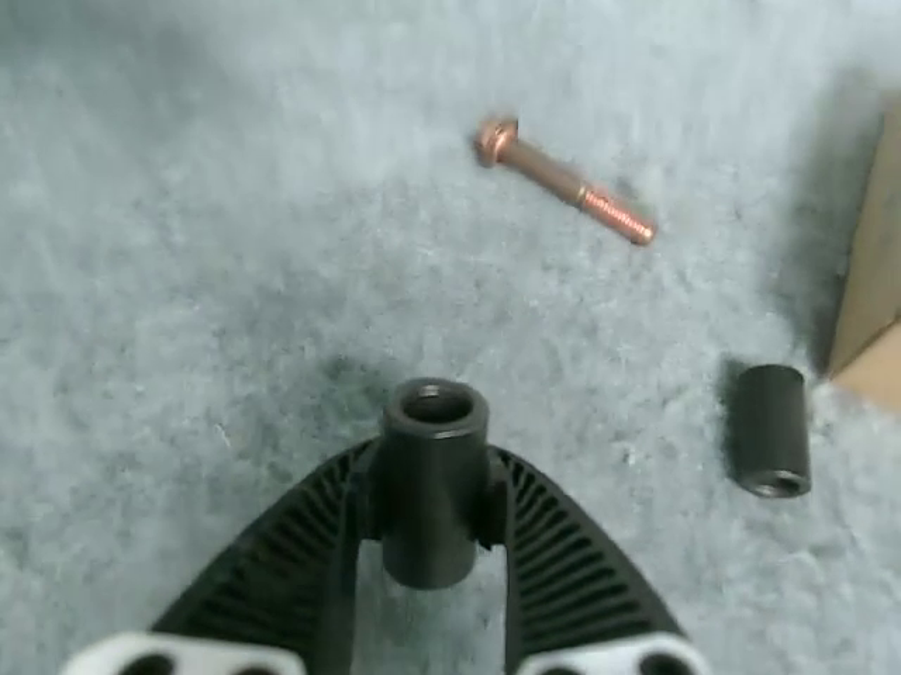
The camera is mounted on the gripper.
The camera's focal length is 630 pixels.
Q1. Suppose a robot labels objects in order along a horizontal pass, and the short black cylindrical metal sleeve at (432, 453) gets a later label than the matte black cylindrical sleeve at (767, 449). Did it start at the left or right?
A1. right

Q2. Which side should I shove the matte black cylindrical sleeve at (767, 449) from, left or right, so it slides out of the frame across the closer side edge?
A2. left

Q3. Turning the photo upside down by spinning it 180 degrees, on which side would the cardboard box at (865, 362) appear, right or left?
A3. left

